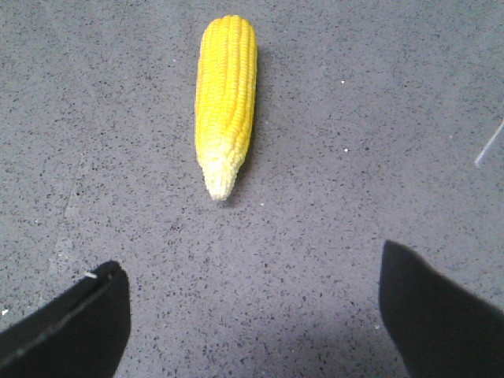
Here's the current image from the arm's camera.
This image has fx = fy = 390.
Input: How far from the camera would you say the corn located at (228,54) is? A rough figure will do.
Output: Estimated at 32 centimeters.
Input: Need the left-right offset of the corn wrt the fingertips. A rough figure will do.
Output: Approximately 2 centimeters left.
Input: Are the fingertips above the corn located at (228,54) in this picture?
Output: No.
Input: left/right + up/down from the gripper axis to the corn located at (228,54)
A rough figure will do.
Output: It's 2 centimeters left and 5 centimeters up in the gripper's frame.
